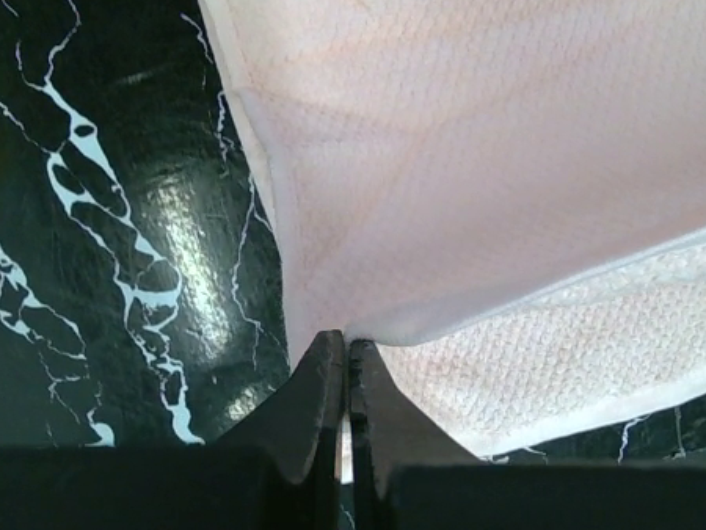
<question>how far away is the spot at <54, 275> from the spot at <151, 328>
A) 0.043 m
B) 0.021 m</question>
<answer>A) 0.043 m</answer>
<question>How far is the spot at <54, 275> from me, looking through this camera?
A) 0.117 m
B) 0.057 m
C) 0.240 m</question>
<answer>C) 0.240 m</answer>
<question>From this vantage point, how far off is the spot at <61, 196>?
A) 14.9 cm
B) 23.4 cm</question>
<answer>B) 23.4 cm</answer>
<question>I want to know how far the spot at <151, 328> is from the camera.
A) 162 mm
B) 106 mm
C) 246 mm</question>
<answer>C) 246 mm</answer>
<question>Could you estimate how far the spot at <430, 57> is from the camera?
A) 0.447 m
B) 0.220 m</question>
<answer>B) 0.220 m</answer>
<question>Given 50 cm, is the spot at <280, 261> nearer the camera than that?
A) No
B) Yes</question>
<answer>B) Yes</answer>
